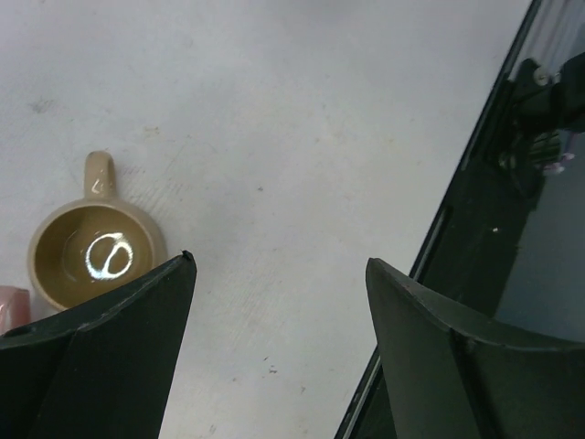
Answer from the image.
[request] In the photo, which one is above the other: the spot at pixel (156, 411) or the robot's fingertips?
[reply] the robot's fingertips
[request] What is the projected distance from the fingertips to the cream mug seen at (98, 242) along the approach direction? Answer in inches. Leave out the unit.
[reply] 4.5
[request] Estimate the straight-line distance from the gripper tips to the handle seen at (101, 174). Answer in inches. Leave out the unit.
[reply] 7.9
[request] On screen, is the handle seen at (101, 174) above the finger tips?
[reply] yes
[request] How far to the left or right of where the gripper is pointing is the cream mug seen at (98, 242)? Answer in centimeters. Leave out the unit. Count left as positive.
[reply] 17.8
